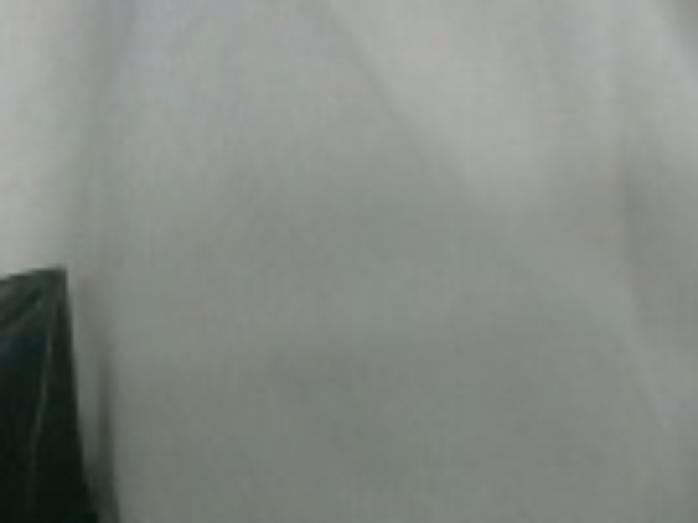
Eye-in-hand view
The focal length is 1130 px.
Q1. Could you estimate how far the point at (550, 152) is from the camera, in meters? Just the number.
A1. 0.13

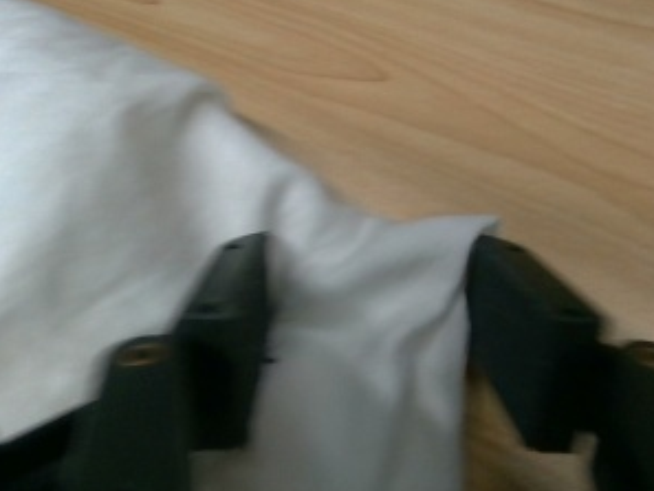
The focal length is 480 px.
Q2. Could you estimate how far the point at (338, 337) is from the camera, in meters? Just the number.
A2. 0.09

